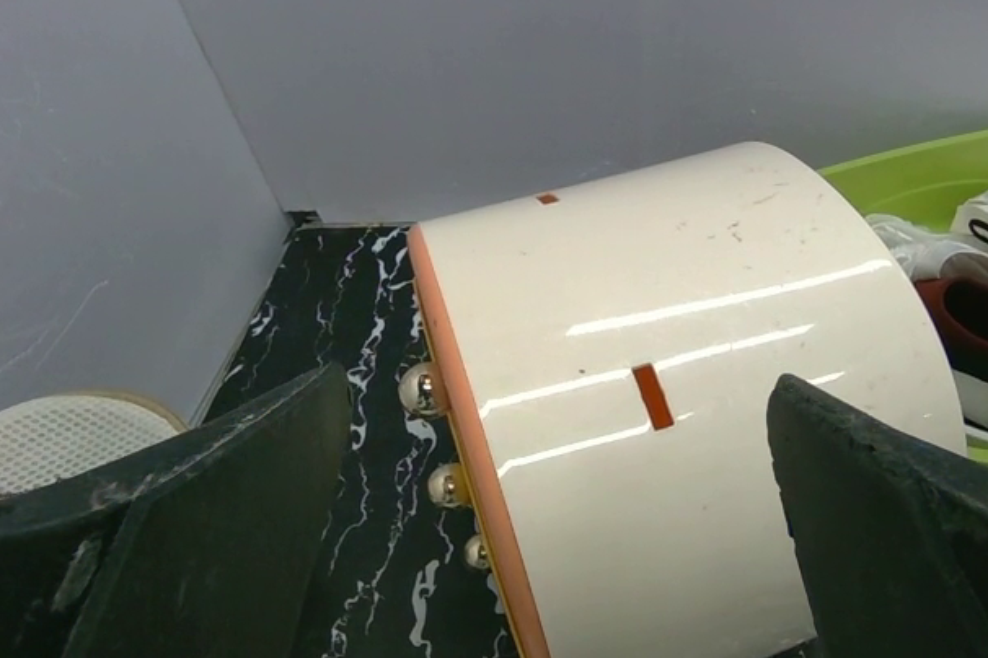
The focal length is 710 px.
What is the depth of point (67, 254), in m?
0.464
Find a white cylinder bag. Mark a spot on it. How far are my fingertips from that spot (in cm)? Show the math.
Where the fingertips would meet: at (555, 392), depth ≈ 14.9 cm
White cylinder bag: at (631, 292), depth ≈ 25.1 cm
Ahead = object depth - fingertip depth = 25.1 - 14.9 = 10.2 cm
Right of the fingertips ≈ 2.6 cm
Down from the fingertips ≈ -2.3 cm
Total distance = sqrt(ahead^2 + right^2 + down^2) = sqrt(10.2^2 + 2.6^2 + (-2.3)^2) = 10.8 cm
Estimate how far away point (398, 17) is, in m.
0.568
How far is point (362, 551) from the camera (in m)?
0.455
